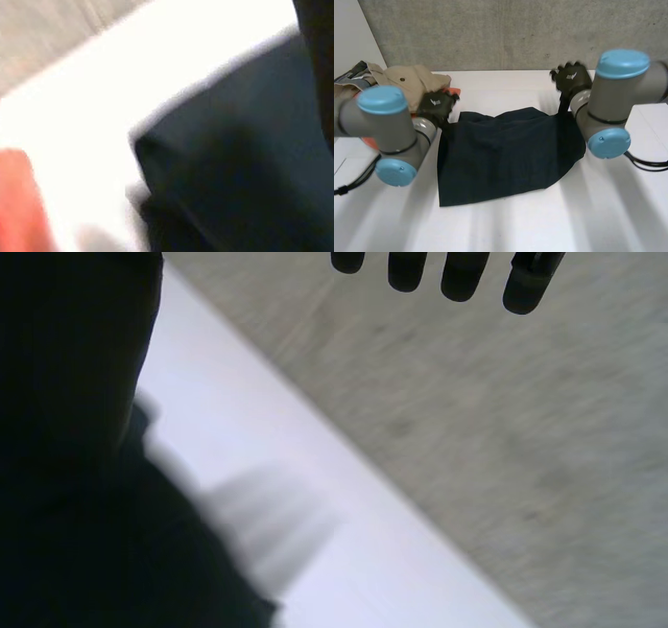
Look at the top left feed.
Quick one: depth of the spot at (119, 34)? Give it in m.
0.583 meters.

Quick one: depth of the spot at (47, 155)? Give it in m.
0.376 meters.

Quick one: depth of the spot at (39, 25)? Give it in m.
0.587 meters.

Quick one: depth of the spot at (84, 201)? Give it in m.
0.297 meters.

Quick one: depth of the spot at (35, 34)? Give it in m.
0.587 meters.

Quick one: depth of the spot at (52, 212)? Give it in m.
0.301 meters.

